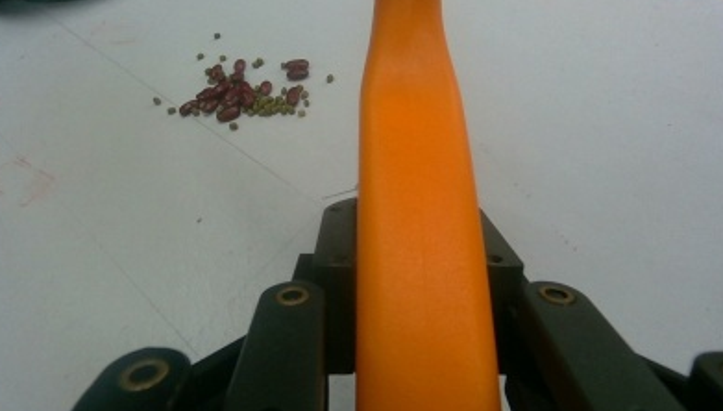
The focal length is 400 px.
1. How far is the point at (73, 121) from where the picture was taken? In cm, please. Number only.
27.7
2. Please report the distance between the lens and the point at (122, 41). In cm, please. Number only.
32.5
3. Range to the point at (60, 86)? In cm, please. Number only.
30.1
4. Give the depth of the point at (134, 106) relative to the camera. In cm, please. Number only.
28.0
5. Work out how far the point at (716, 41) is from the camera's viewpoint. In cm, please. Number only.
26.4
